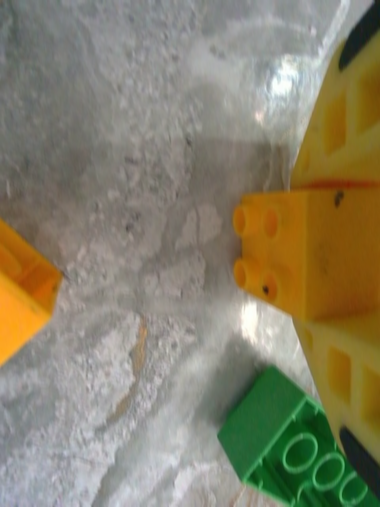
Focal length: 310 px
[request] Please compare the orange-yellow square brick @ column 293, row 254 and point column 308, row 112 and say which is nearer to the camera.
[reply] orange-yellow square brick @ column 293, row 254
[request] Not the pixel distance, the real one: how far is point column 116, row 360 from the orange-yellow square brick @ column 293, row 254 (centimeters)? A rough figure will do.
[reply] 6
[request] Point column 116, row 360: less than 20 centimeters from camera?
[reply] yes
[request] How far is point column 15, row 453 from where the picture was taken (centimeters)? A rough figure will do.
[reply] 9
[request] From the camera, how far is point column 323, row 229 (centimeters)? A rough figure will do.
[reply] 7
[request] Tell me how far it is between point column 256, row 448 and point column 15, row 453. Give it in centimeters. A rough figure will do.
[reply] 7
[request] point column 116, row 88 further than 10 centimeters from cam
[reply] no
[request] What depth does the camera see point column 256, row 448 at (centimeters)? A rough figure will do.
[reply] 9
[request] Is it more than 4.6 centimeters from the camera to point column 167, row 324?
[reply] yes
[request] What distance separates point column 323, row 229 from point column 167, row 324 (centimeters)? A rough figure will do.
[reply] 5
